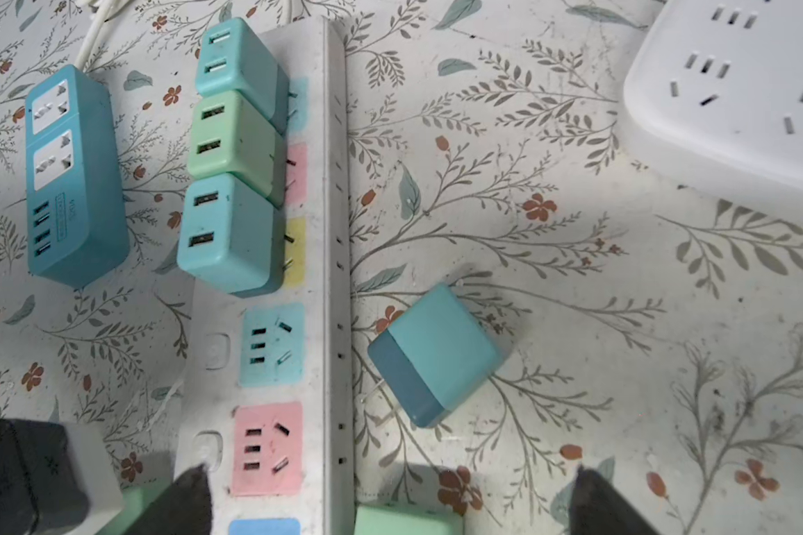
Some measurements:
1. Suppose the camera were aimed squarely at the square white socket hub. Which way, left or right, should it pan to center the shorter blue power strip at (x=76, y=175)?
left
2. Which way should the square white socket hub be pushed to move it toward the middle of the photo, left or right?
left
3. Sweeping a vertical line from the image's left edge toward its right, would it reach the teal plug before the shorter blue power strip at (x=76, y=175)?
no
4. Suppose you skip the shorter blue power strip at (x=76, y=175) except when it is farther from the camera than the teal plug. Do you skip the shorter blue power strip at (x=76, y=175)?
no
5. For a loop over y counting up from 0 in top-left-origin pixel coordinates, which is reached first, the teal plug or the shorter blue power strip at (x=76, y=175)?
the shorter blue power strip
